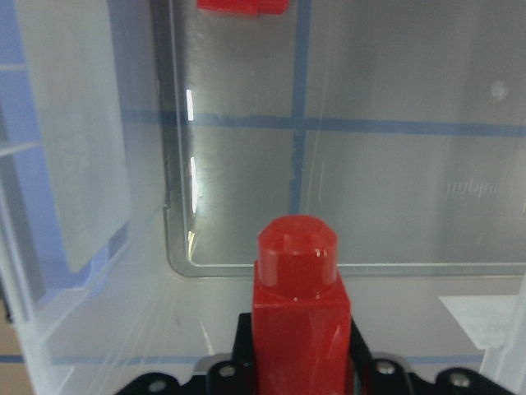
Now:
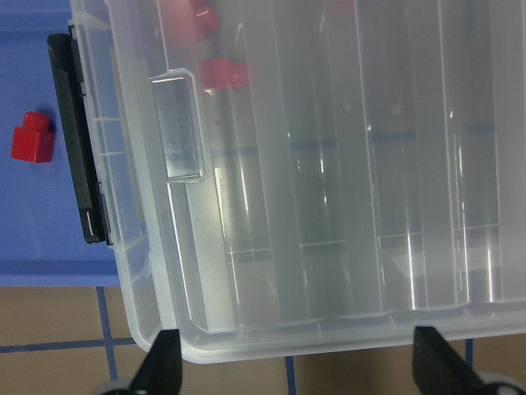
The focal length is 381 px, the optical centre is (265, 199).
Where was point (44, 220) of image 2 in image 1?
out of view
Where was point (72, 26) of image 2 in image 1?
out of view
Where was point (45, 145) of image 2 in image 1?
out of view
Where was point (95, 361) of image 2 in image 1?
[16, 381]
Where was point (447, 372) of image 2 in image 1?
on the gripper
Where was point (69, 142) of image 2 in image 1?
out of view
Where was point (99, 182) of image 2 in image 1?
out of view
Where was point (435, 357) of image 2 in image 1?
on the gripper
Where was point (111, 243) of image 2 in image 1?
[11, 321]
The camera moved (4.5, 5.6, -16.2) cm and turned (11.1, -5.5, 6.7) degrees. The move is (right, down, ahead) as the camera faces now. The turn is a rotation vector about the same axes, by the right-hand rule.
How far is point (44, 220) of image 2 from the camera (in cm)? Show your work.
Same point in image 1: out of view, so can't triangulate
Depth ≈ 48.1 cm
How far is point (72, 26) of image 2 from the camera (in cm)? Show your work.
Same point in image 1: out of view, so can't triangulate
Depth ≈ 29.4 cm
